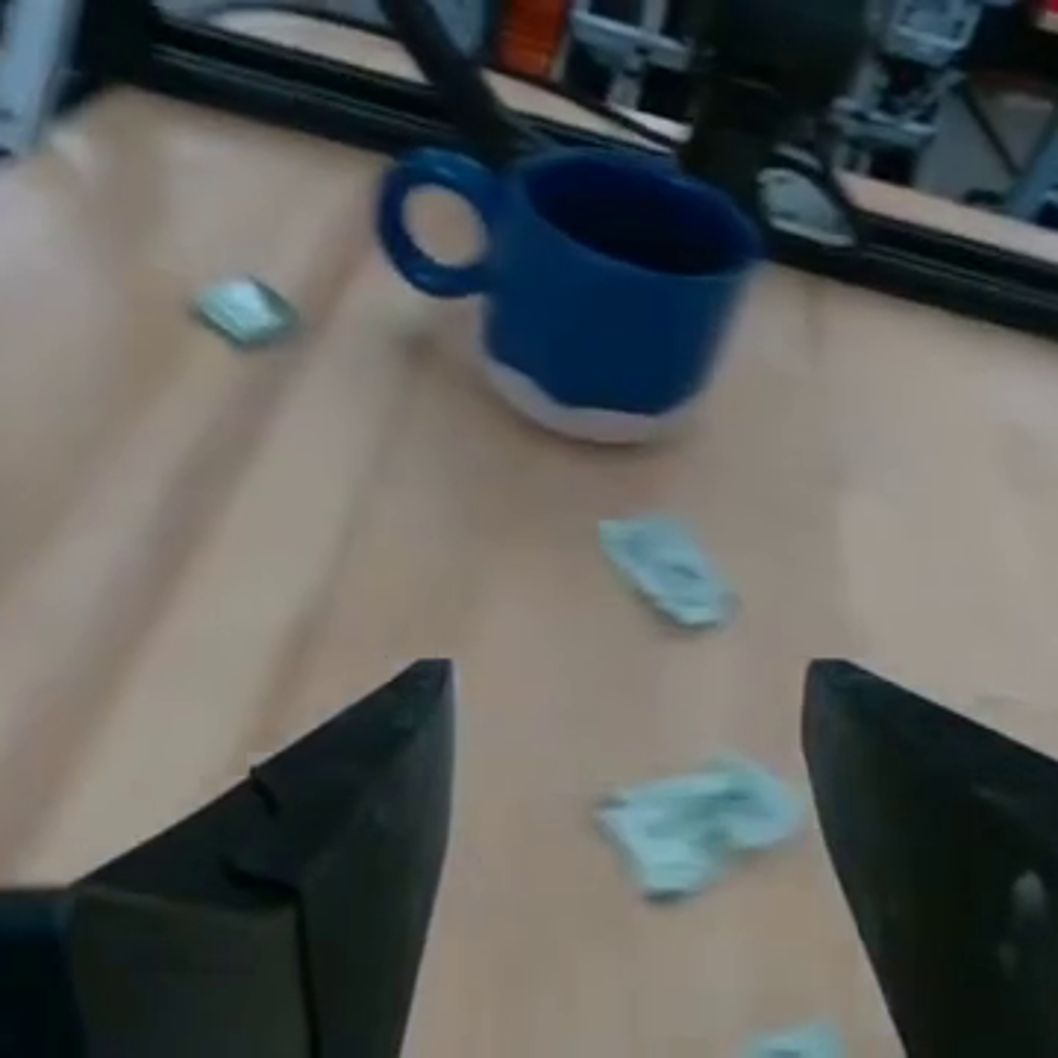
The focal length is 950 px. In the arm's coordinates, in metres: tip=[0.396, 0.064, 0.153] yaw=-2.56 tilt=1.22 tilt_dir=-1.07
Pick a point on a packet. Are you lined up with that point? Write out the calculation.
Packet: at (692, 824)
Going straight down, the gripper lands: below the picture
Offset right in the picture: about 0.066 m
Offset up in the picture: about 0.081 m
Picture right, in the arm's axes = (cos(yaw), sin(yaw)) = (cos(-2.56), sin(-2.56)) = (-0.836, -0.549)
Picture up, in the arm's axes = (-sin(yaw), cos(yaw)) = (0.549, -0.836)
Move = offset right * picture right + offset up * picture up = 0.066 * (-0.836, -0.549) + 0.081 * (0.549, -0.836) = (-0.011, -0.104) m
Goal = tip + move = (0.396, 0.064) + (-0.011, -0.104) = (0.385, -0.040) m
Distance to move = sqrt((-0.011)^2 + (-0.104)^2) = 0.105 m
Lined up (within 0.02 m)? 0.105 >= 0.02, so no
